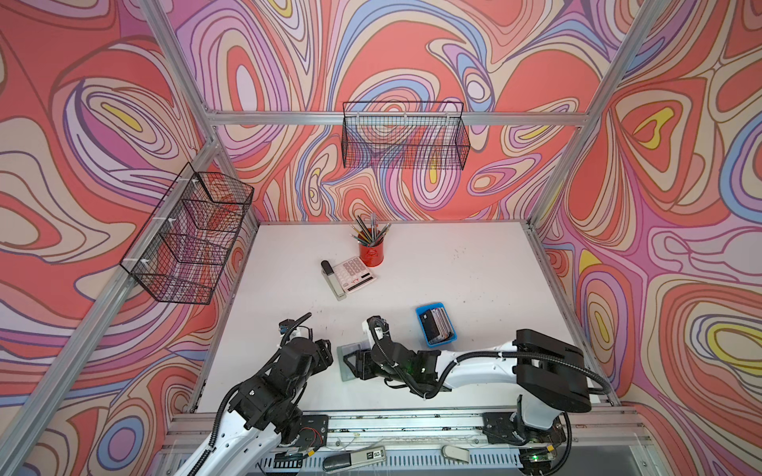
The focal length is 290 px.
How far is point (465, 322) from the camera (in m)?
0.952
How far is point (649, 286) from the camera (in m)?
0.730
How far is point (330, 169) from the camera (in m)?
1.090
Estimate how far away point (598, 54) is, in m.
0.820
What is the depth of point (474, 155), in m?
1.054
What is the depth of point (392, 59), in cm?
83.4
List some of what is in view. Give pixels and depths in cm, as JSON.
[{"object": "pens and pencils bunch", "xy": [372, 238], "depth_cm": 106.3}, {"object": "small grey oval object", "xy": [451, 452], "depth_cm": 69.1}, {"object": "pink calculator", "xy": [352, 275], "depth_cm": 103.7}, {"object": "aluminium base rail", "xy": [333, 428], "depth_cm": 75.9}, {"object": "grey stapler black tip", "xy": [327, 270], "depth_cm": 102.2}, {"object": "red metal pen cup", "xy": [373, 256], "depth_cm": 104.6}]
